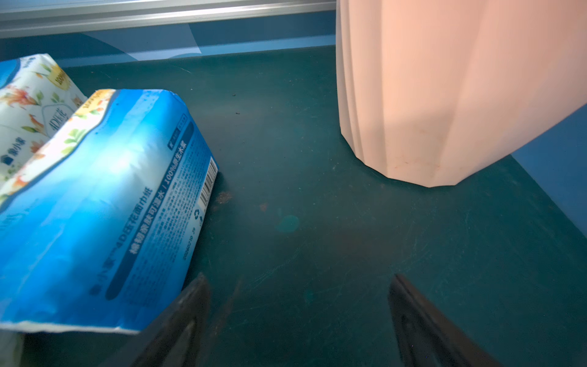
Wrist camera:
Query: Estimate how far from the lens pixel (59, 89) is. Report lengths in centimeters.
Result: 18.7 cm
Query: Please tell me the depth of pixel (211, 198) as seen from the camera. Report lengths in centimeters.
Result: 20.3 cm
Query: Find the distance between pixel (432, 201) and the camera. Report lengths in centimeters.
Result: 19.1 cm
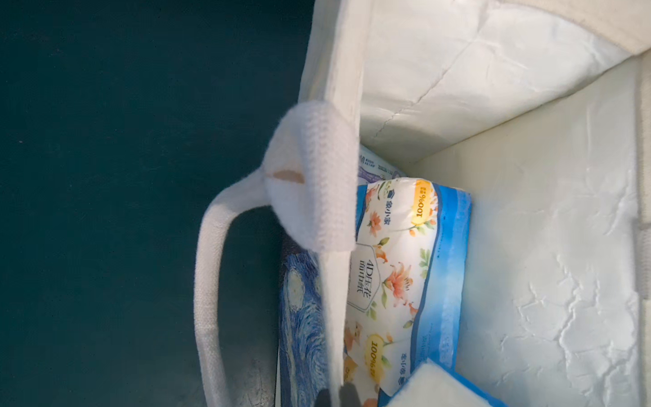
Query: Estimate how far from the lens pixel (638, 241) is. Report lengths in centimeters.
Result: 13.9 cm
Query: Please tell me the depth of pixel (240, 371) as seen from the camera. Report lengths in centimeters.
Result: 34.9 cm
Query: Find the distance between pixel (71, 155) and the camera. Report lengths in centimeters.
Result: 30.4 cm
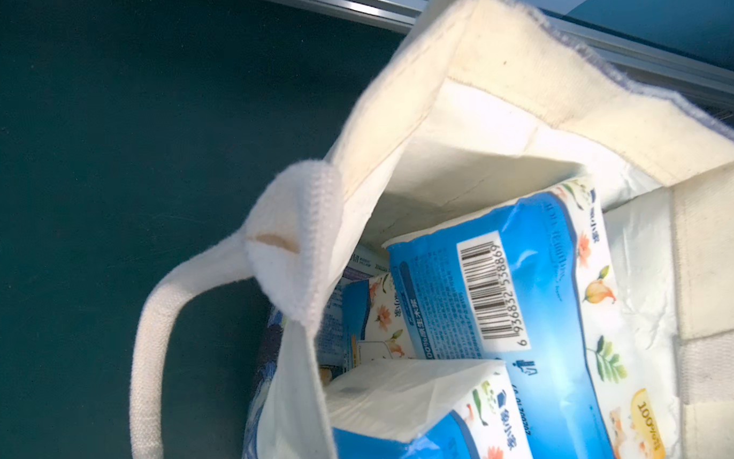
Query: Estimate how far from the lens pixel (264, 283) is. Report lengths in centimeters.
Result: 7.6 cm
Query: Please tell me the depth of pixel (684, 117) as seen from the camera. Report lengths in centimeters.
Result: 15.0 cm
Query: Find the distance between pixel (721, 83) and the camera. Report lengths in centimeters.
Result: 54.8 cm
